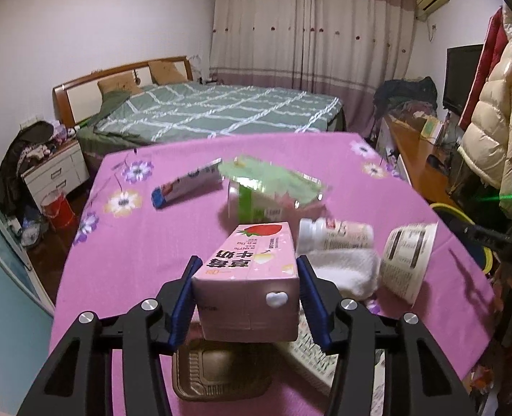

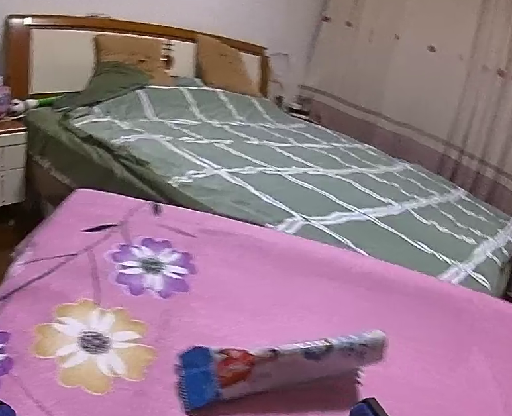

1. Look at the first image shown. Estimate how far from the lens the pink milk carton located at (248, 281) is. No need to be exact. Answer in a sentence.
The pink milk carton located at (248, 281) sits about 9 centimeters away.
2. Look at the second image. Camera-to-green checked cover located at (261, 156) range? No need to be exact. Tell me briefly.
Its depth is about 156 centimeters.
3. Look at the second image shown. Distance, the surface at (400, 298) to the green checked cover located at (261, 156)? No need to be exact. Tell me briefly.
Approximately 125 centimeters.
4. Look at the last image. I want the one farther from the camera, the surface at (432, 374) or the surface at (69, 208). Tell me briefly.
Farther: the surface at (69, 208)
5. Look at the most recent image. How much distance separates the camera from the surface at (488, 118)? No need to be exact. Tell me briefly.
The camera is 269 centimeters from the surface at (488, 118).
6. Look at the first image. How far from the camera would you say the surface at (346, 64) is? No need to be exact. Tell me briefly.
237 centimeters from the camera.
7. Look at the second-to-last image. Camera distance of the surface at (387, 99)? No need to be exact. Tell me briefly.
That's 189 centimeters.
